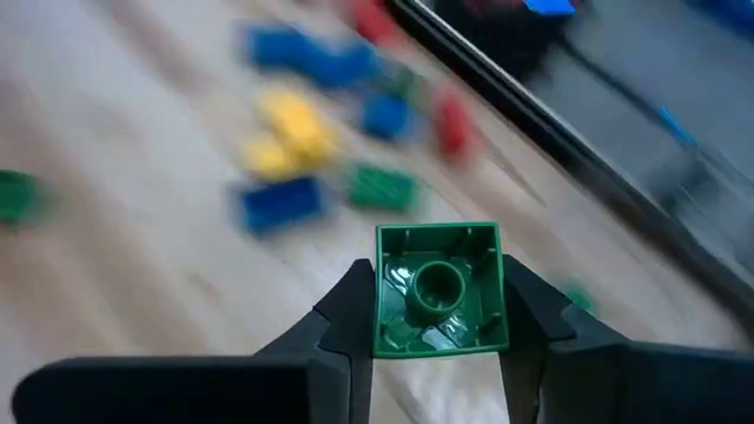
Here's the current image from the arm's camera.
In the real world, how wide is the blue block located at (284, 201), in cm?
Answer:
3.0 cm
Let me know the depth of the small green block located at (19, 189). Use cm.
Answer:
26.2 cm
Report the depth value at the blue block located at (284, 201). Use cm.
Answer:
27.7 cm
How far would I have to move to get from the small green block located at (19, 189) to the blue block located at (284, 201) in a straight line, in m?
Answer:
0.182 m
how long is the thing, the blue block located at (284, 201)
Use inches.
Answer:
2.3 in
